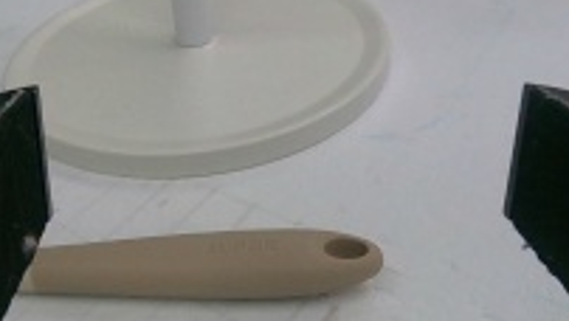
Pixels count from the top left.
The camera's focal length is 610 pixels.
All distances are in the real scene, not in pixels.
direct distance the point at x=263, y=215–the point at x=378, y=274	4.9 centimeters
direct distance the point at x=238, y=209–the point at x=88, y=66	13.3 centimeters
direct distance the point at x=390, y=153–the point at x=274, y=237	8.0 centimeters
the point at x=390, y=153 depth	26.5 centimeters
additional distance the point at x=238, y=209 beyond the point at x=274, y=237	3.5 centimeters
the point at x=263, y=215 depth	23.9 centimeters
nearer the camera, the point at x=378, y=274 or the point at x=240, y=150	the point at x=378, y=274
